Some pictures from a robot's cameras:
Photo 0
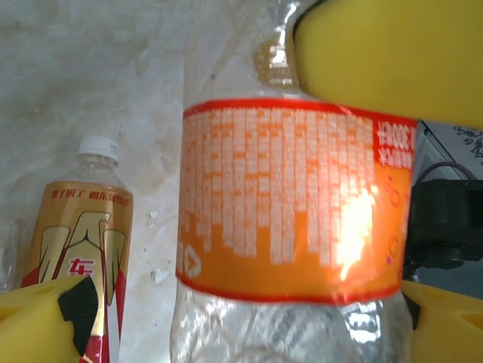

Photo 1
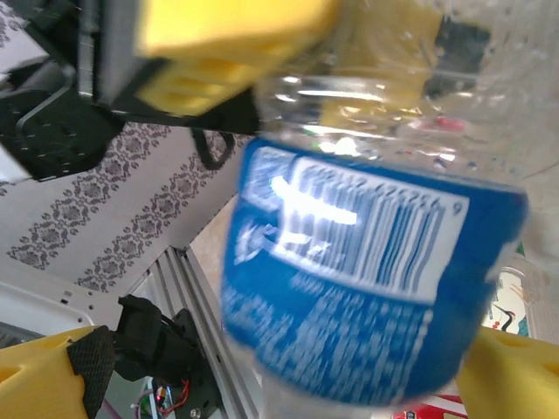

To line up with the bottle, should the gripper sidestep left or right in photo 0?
left
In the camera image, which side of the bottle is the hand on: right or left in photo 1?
left
